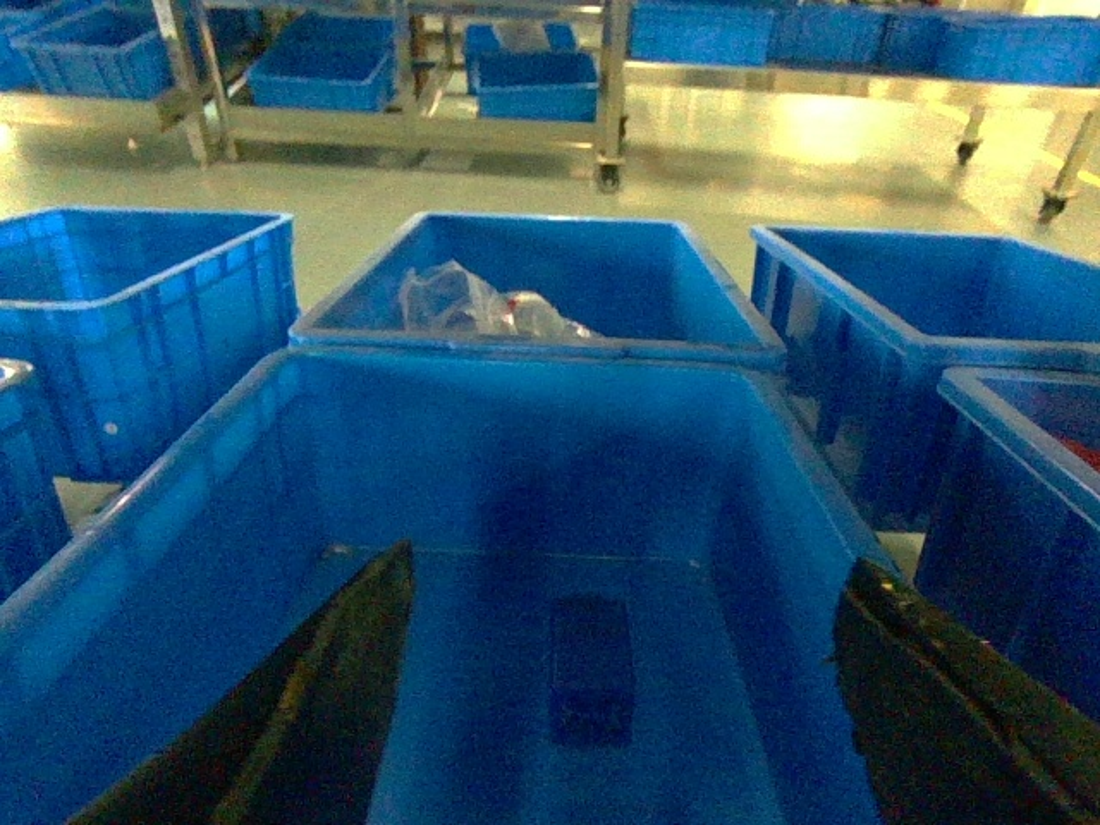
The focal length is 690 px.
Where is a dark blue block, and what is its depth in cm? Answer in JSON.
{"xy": [593, 672], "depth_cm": 36.7}
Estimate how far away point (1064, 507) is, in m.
0.351
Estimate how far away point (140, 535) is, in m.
0.292
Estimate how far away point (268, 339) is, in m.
0.845
